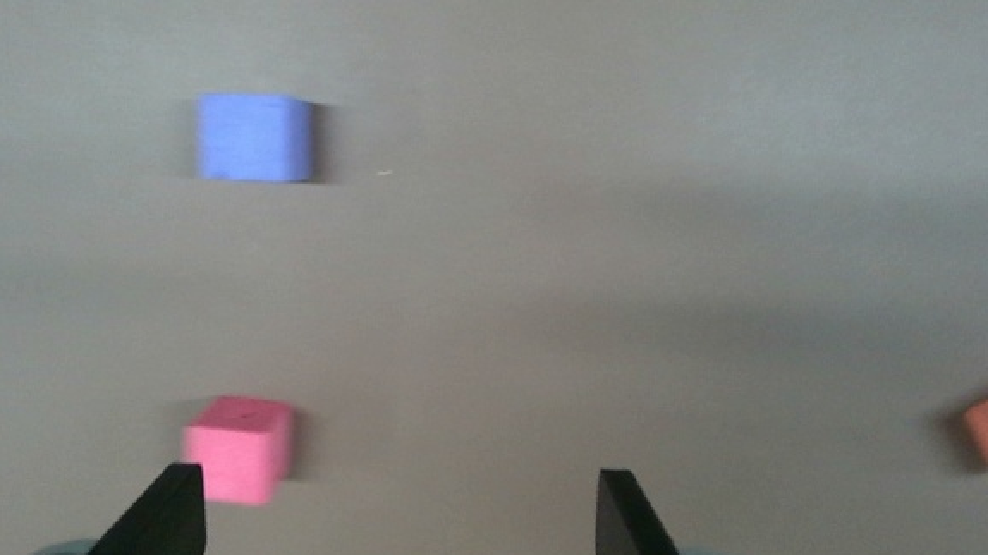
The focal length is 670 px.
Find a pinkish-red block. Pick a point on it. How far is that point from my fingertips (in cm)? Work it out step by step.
Where the fingertips would meet: at (401, 506), depth: about 16.4 cm
Pinkish-red block: at (237, 440), depth: about 49.2 cm
Forward = object depth - fingertip depth = 49.2 - 16.4 = 32.8 cm
Right of the fingertips: about -14.2 cm
Down from the fingertips: about 7.5 cm
Distance = sqrt(forward^2 + right^2 + down^2) = sqrt(32.8^2 + (-14.2)^2 + 7.5^2) = 36.5 cm
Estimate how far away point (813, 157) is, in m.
0.498
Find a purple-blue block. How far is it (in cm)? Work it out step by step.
Pixel: (253, 136)
Opposite edges: (200, 137), (310, 137)
Apparent size = 310 - 200 = 110 px
True size: about 7.8 cm
Depth = focal length * true size / apparent size = 670 * 7.8 / 110 = 47.5 cm
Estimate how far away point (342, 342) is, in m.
0.537
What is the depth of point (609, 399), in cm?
53.7
